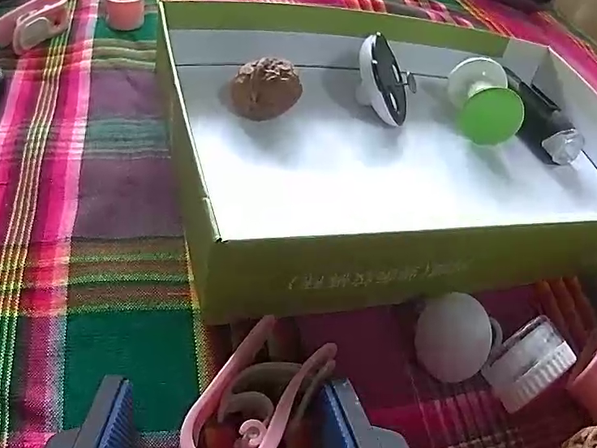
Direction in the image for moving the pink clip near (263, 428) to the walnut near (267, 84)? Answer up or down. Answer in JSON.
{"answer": "up"}
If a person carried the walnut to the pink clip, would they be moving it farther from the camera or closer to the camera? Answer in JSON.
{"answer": "closer"}
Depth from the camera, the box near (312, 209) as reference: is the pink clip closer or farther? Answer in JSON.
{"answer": "closer"}
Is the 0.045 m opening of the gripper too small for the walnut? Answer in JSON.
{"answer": false}
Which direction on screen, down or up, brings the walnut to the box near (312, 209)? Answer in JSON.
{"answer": "down"}
